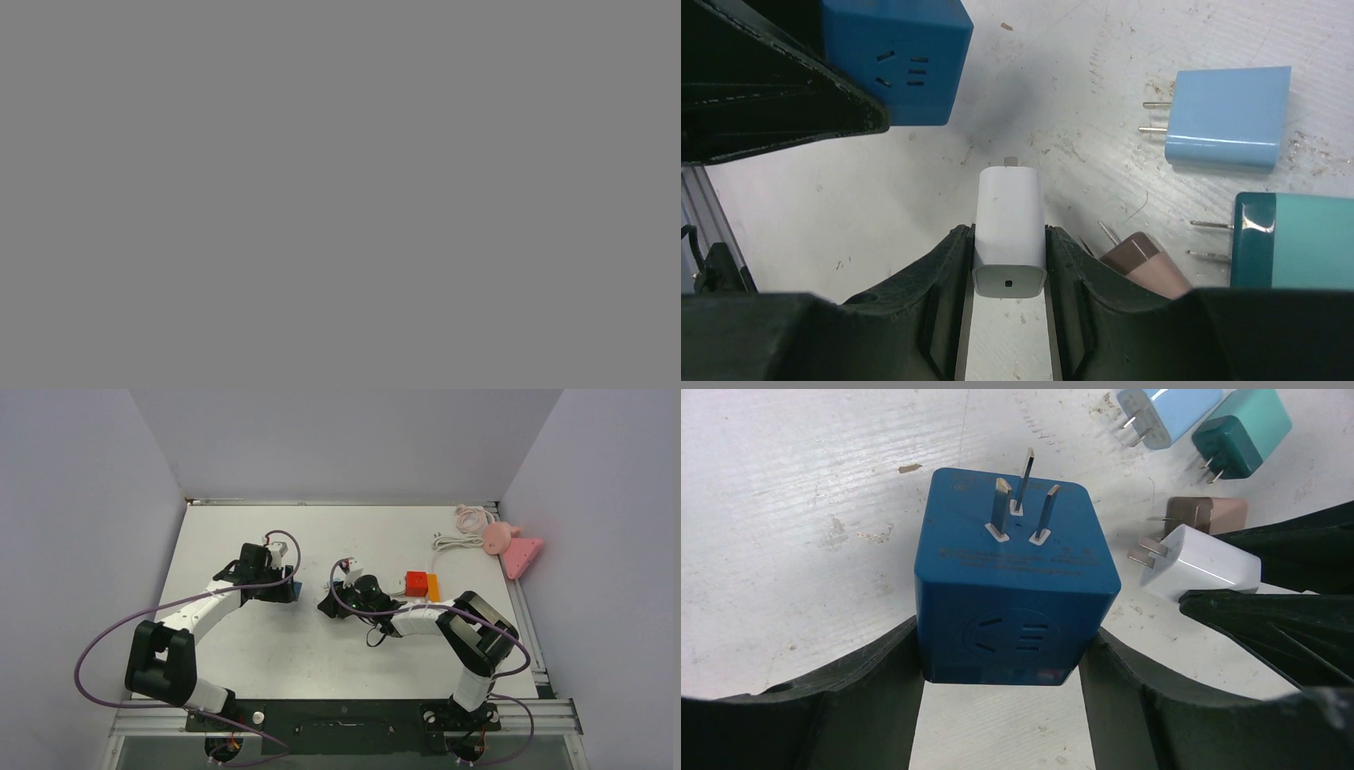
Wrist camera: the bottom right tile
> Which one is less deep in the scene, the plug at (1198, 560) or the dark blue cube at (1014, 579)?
dark blue cube
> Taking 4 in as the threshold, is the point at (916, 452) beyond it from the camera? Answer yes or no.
yes
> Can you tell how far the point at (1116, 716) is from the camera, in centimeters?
8.9
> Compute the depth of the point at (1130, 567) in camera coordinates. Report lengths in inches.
9.5
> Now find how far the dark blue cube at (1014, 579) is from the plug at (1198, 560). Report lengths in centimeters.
11.1
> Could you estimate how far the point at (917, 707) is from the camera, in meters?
0.129
